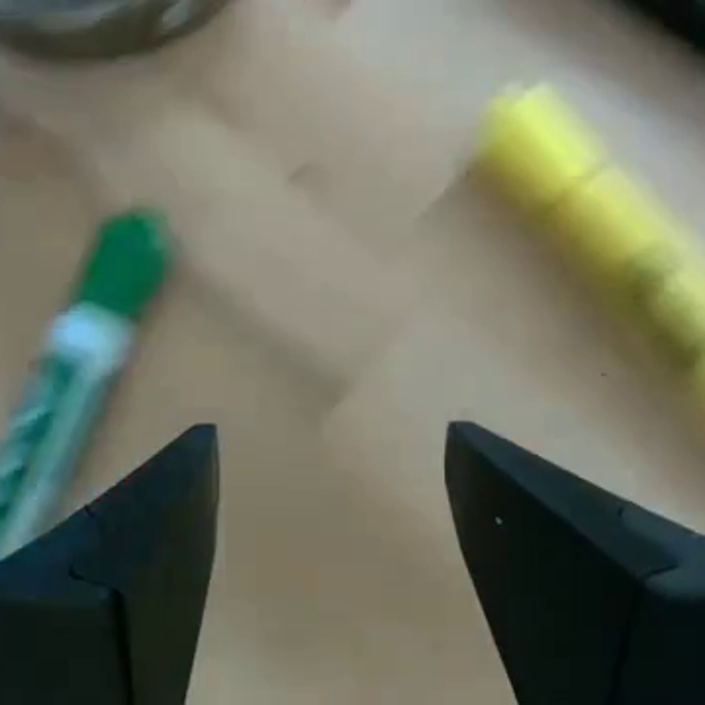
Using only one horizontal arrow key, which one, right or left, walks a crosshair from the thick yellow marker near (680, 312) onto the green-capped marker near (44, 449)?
left
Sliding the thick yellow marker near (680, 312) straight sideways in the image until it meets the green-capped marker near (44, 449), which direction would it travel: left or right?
left
